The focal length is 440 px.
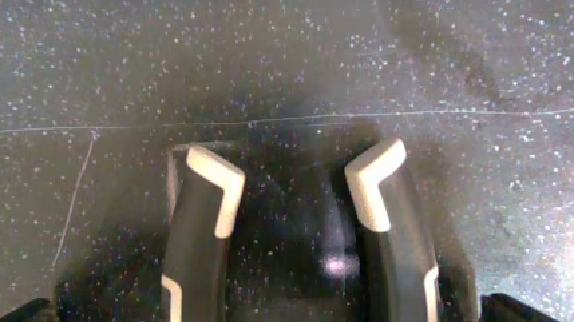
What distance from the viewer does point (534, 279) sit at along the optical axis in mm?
105

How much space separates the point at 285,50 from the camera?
9.5 cm

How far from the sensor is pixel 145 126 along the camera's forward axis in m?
0.093

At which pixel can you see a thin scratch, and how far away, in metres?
(466, 111), 0.100 metres

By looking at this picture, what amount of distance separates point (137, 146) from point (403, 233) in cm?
5.8

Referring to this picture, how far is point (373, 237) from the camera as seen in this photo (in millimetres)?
87

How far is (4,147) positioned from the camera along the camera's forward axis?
9.0 centimetres

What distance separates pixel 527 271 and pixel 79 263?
0.338 feet

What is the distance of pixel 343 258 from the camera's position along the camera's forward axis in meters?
0.099

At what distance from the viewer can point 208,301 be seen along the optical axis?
3.22 inches

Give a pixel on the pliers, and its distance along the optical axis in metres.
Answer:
[192,257], 0.081 metres

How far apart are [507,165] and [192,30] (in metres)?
0.077

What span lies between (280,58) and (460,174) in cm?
4.9

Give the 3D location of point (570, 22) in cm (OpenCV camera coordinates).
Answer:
(6.4, -3.1, 10.2)

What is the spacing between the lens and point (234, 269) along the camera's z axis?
0.318 feet

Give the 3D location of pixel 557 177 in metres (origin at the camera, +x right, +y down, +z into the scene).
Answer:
(0.062, 0.004, 0.104)
